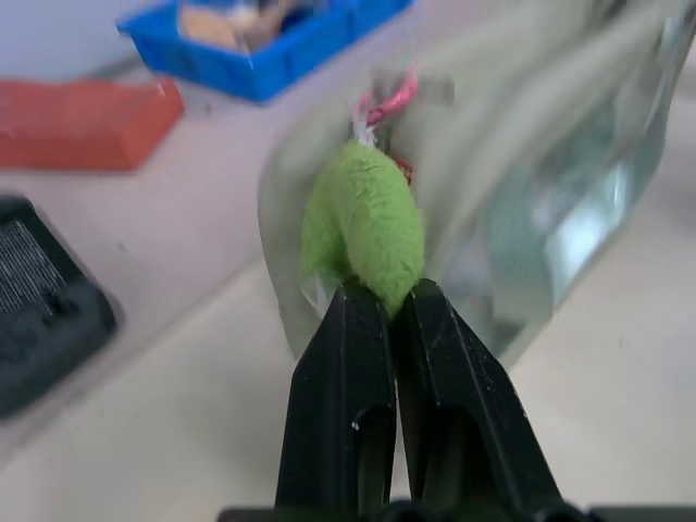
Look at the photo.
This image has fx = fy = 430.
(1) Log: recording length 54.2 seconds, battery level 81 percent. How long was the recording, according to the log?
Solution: The recording was 54.2 seconds long.
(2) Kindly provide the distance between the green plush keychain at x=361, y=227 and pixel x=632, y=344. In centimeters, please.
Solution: 22.7 cm
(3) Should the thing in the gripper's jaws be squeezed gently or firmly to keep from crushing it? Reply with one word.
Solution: Gently
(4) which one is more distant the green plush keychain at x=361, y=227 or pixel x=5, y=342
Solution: pixel x=5, y=342
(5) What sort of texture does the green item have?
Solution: It looks soft and fuzzy, like plush.
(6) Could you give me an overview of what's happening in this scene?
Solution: A black gripper is holding a fuzzy green item with a pink piece attached, next to a pale bag with a clear section. Around it on a light surface are a blue bin with things inside, a red block-like object and a dark device. The picture is somewhat blurry.
